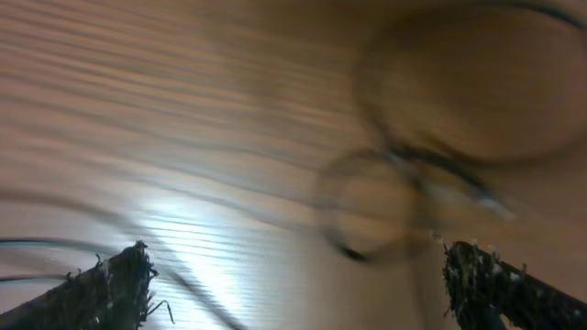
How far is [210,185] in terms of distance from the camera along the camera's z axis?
20.0cm

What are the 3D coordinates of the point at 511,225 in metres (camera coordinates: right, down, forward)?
(0.167, 0.047, 0.223)

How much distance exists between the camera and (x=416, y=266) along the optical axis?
0.225 meters

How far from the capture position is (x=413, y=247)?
0.725ft

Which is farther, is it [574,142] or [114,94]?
[574,142]

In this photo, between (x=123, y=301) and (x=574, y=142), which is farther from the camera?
(x=574, y=142)

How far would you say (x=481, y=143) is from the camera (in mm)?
207

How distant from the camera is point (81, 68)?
0.585 feet

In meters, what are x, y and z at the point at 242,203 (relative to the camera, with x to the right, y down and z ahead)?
(-0.033, 0.027, 0.205)

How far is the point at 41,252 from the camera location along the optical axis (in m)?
0.202

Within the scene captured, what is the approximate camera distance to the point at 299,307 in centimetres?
22.6

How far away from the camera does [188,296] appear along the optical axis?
0.218 meters

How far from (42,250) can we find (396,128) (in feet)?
0.838

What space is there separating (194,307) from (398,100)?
20.8cm

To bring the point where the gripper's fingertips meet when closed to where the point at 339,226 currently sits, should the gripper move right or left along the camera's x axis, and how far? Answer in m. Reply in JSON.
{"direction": "right", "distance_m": 0.035}

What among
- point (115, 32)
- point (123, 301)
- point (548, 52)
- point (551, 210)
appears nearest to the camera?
point (123, 301)

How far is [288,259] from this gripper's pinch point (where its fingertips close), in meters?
0.127

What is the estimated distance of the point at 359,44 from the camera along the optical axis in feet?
0.615

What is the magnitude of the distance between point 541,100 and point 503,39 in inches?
2.02

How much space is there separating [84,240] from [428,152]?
0.245 m

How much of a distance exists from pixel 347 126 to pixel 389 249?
0.098 m

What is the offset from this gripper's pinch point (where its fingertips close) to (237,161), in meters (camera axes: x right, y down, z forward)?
(-0.035, -0.036, 0.103)

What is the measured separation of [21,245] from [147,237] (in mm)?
83

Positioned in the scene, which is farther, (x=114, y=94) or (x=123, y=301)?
(x=114, y=94)

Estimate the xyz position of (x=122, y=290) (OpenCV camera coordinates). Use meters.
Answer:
(-0.047, 0.035, 0.082)

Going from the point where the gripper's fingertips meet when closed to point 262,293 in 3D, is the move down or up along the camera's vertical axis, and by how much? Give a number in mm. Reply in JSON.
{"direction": "down", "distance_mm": 62}

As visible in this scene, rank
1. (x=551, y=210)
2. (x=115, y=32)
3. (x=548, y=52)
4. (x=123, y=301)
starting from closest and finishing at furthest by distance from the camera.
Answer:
(x=123, y=301), (x=115, y=32), (x=548, y=52), (x=551, y=210)
